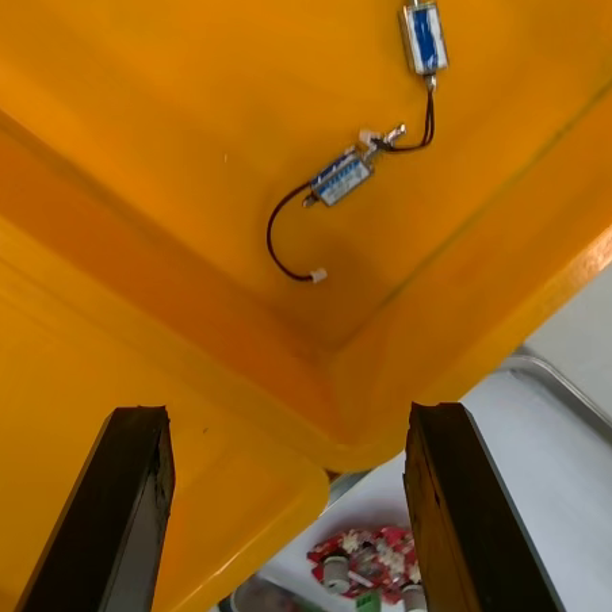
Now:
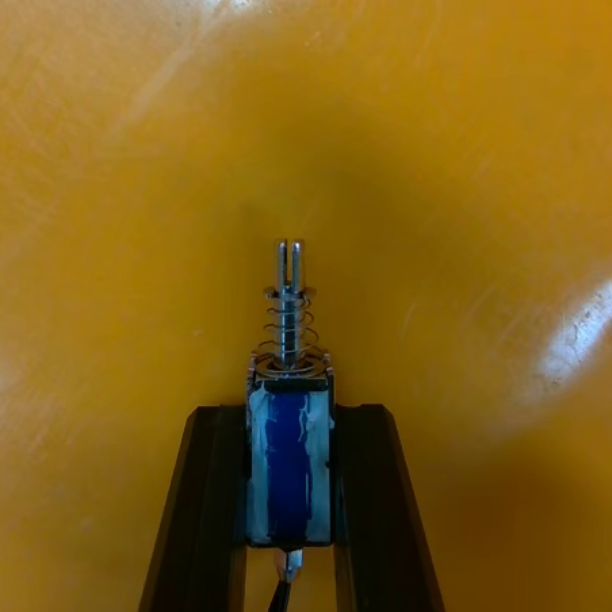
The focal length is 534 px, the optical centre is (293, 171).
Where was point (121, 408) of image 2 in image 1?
[356, 30]
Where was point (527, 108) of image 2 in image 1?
out of view
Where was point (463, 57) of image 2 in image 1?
out of view
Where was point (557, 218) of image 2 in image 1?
out of view
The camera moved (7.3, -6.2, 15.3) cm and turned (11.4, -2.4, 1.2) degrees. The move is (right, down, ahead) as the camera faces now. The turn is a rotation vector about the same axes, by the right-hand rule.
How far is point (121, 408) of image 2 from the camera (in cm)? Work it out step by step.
Same point in image 1: (356, 30)
Lens distortion: small
Corrected for the turn = (356, 30) rotated by (-11.4, 2.4, -1.2) degrees = (375, 137)
Disparity in y = 137 - 408 = -271 px
Pixels from centre = 137 - 171 = -34 px
Depth = (focal length × move down - pixels from centre × move ahead) / disparity = (534 × (-6.2) - (-34) × 15.3) / (-271) = (-3310.8 - (-520.2)) / (-271) = -2790.6 / (-271) = 10.3 cm
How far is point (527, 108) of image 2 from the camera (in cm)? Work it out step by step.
Same point in image 1: out of view, so can't triangulate
Depth by eye ≈ 10.2 cm
